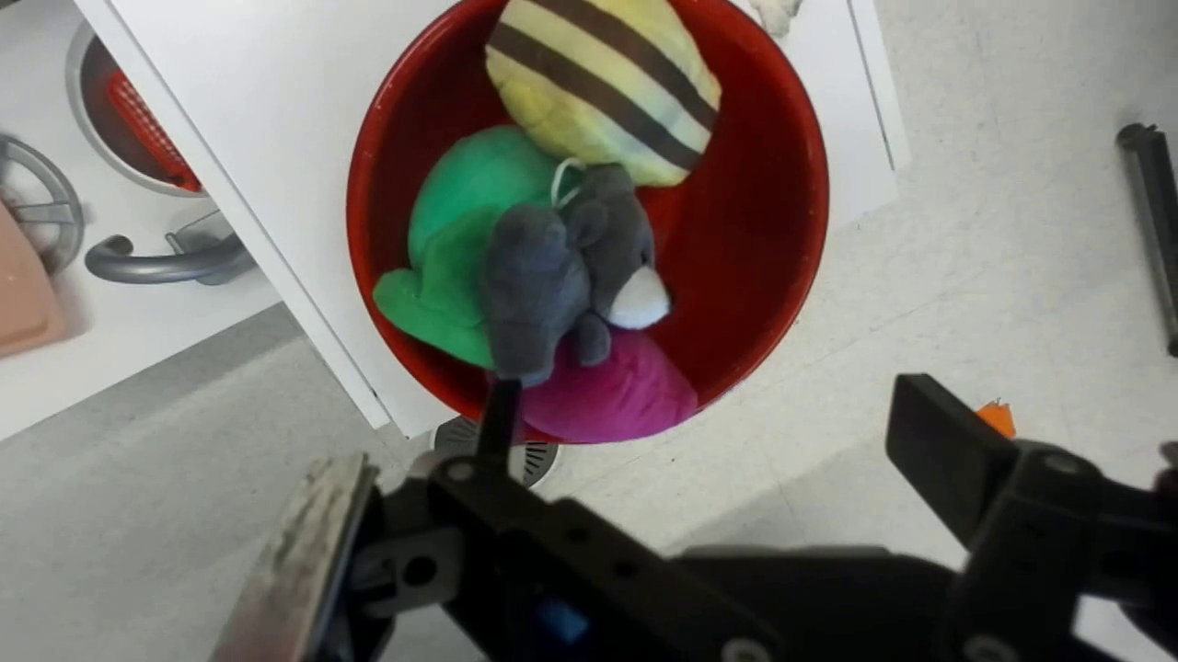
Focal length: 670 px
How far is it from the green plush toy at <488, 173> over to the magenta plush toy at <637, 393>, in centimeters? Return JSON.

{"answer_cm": 8.4}

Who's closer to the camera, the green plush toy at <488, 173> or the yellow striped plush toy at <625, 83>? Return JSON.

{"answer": "yellow striped plush toy"}

